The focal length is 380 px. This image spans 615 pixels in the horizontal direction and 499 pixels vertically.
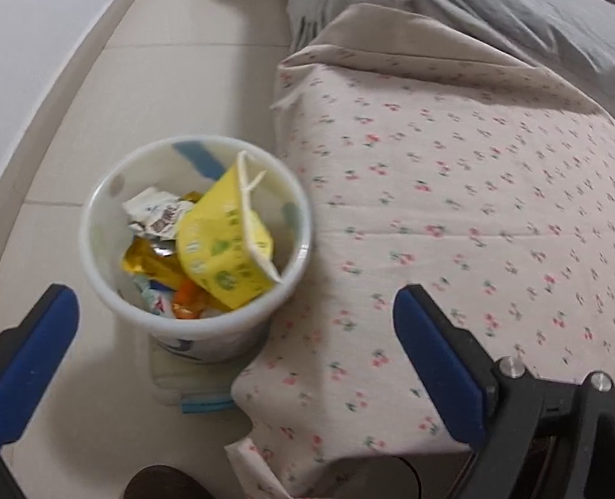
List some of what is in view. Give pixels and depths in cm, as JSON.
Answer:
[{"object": "floral bedsheet", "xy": [465, 227], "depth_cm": 31.3}, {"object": "yellow paper bag", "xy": [225, 237], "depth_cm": 26.9}]

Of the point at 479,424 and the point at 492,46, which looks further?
the point at 492,46

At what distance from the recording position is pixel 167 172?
33.8 centimetres

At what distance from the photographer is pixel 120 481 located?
0.412 m

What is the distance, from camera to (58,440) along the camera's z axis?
417 millimetres

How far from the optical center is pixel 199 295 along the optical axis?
0.969 ft

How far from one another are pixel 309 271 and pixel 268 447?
0.150m

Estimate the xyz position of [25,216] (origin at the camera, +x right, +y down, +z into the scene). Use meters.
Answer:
(-0.529, -0.044, 0.575)

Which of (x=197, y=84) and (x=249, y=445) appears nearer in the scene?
(x=249, y=445)

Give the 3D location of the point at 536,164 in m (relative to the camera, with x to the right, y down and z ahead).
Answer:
(0.270, -0.083, 0.375)

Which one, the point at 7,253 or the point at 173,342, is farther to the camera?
the point at 7,253

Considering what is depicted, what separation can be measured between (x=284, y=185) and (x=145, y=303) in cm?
17.1

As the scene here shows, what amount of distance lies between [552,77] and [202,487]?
2.354 feet

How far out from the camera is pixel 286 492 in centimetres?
22.7

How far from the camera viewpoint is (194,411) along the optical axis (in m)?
0.380

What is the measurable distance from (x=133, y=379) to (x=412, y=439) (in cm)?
42.0

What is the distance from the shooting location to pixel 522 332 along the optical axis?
270 millimetres

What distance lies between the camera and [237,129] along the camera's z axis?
764 mm
